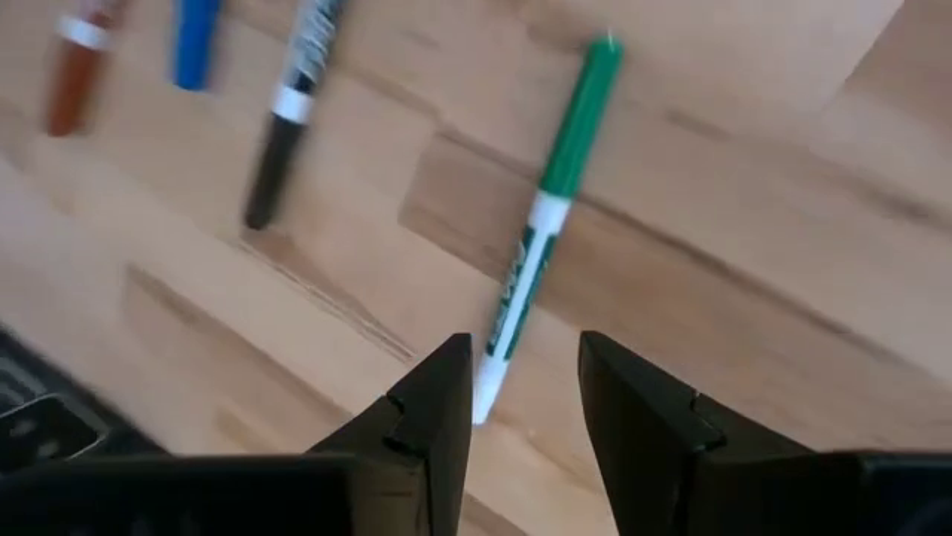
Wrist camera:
Q: Were the photo printed and hung upside down on a wall, which of the black marker at 292,121 or the brown marker at 87,27 would be seen nearer the ceiling?
A: the black marker
Q: If the blue marker at 197,34 and the green marker at 560,185 swapped places, would the blue marker at 197,34 end up farther left in the picture?
A: no
Q: Going to the brown marker at 87,27 after the green marker at 560,185, would the gripper head left or right?
A: left
Q: Were the brown marker at 87,27 swapped with the black marker at 292,121, would the brown marker at 87,27 move toward the left side of the frame?
A: no
Q: For the black marker at 292,121 to switch to the other side of the gripper, must it move left or right in the camera's view?
A: right
Q: Reading the picture upward from its lower edge, which comes last, the green marker at 560,185 or the brown marker at 87,27?
A: the brown marker
